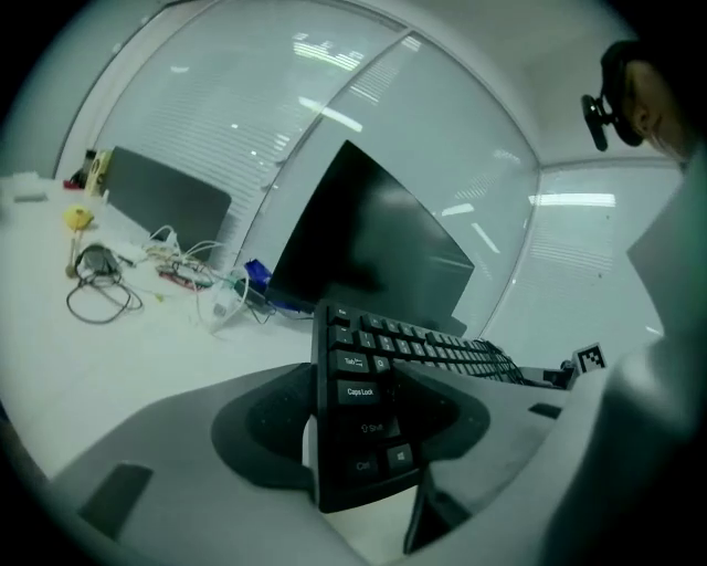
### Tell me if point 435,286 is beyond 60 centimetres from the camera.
No

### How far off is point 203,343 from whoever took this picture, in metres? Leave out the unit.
0.225

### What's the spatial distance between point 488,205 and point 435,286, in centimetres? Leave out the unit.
59.3

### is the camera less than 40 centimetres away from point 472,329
No

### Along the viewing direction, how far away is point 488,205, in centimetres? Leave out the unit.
64.8

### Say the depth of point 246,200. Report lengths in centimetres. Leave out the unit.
46.6

